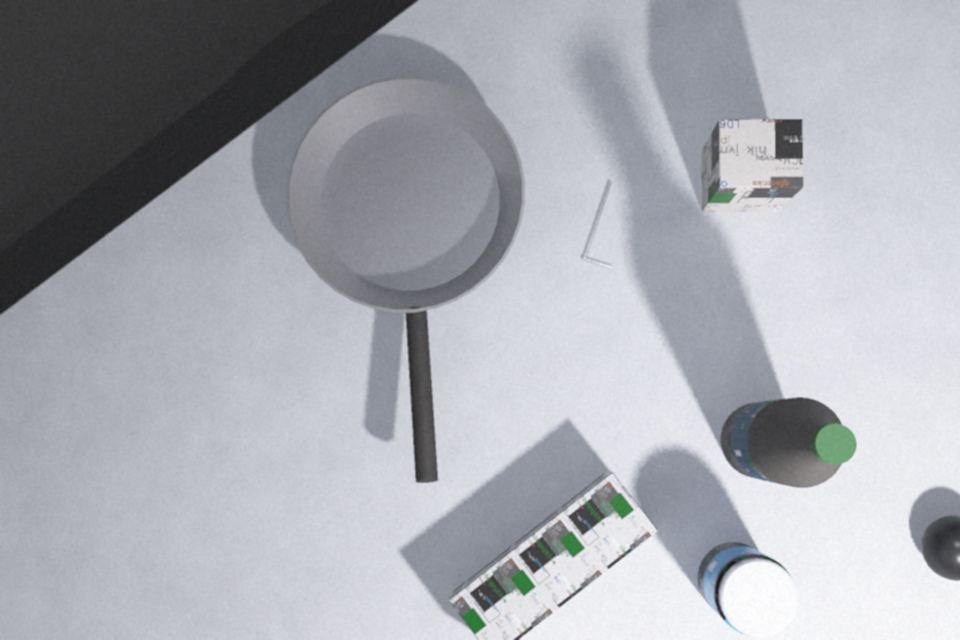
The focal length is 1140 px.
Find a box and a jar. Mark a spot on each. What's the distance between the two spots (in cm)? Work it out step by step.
Box: pixel (553, 561), depth ≈ 107.0 cm
Jar: pixel (747, 589), depth ≈ 99.2 cm
Offset across the image ≈ 16.4 cm
Depth offset = 107.0 − 99.2 = 7.8 cm
Total distance = √(offset across the image² + depth offset²) = √(16.4² + 7.8²) = 18.2 cm
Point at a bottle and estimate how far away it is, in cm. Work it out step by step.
Position in the image: (787, 441)
Opposite edges: (788, 398), (788, 485)
Size in pixels = 485 − 398 = 87 px
Physical size ≈ 7.2 cm
Depth = focal length × physical size / size in pixels = 1140 × 7.2 / 87 = 94.3 cm
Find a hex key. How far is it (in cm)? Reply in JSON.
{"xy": [594, 230], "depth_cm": 116.5}
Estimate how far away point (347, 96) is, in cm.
115.0
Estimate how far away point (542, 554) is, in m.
1.071
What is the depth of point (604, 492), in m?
1.073
